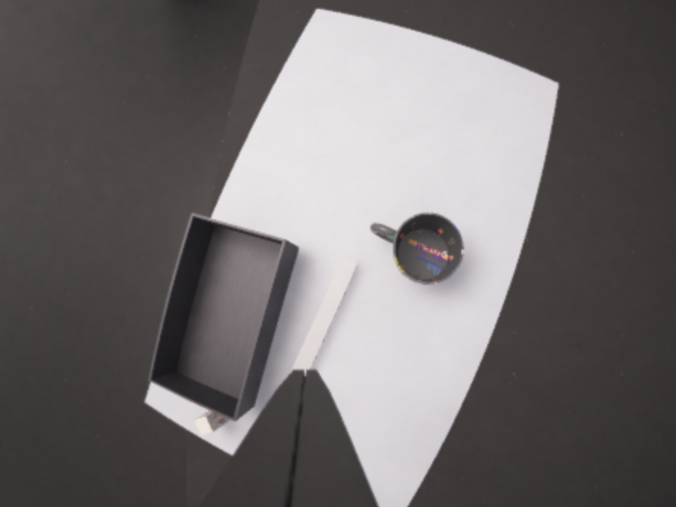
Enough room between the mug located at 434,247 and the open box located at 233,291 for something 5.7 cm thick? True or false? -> true
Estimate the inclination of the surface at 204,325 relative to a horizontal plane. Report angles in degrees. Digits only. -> 0
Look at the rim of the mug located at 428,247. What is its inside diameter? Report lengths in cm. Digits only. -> 6.7
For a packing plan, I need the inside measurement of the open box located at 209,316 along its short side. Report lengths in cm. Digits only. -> 11.0
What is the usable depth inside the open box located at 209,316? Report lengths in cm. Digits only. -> 5.8
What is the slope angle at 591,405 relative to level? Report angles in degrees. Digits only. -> 0
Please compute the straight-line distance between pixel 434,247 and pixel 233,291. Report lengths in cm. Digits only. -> 24.1
